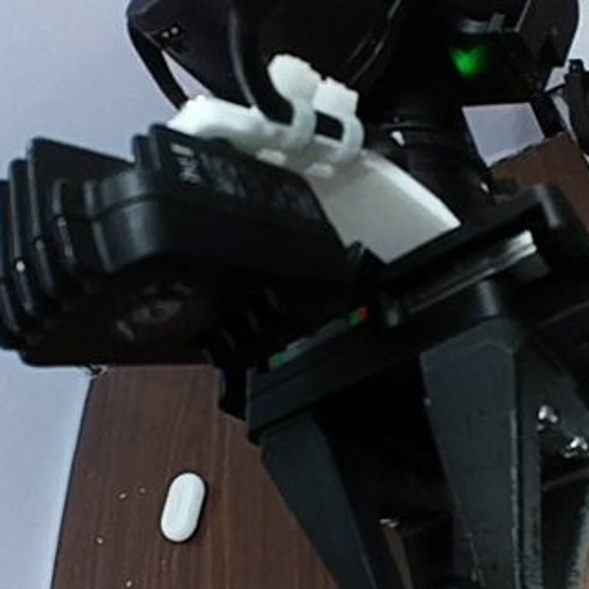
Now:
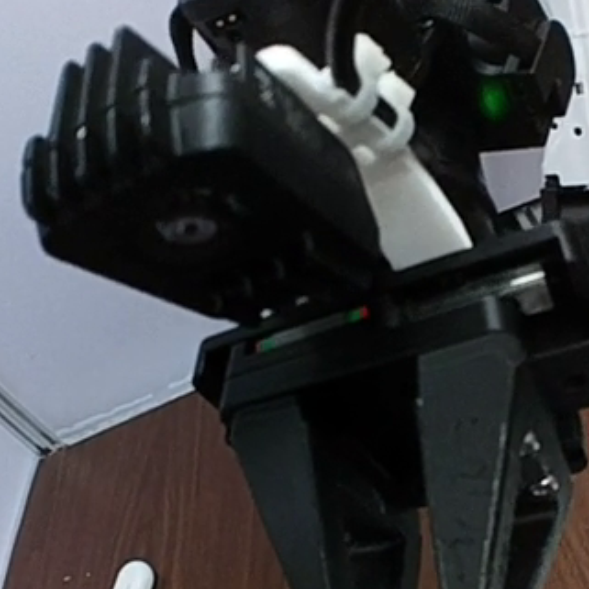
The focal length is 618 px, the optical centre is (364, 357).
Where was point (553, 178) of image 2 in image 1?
[576, 63]
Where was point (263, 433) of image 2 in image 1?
moved
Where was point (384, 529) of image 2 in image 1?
moved
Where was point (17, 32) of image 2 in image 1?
out of view
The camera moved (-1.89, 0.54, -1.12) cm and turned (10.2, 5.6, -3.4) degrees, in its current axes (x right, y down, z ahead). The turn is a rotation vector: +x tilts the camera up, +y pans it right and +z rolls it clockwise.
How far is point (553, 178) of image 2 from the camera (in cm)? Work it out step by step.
Match in image 1: (576, 63)
Lens distortion: too large to triangulate
Estimated depth ≈ 40.1 cm
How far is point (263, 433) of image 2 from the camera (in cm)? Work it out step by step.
Match in image 1: it moved, so can't triangulate
Estimated depth ≈ 13.2 cm
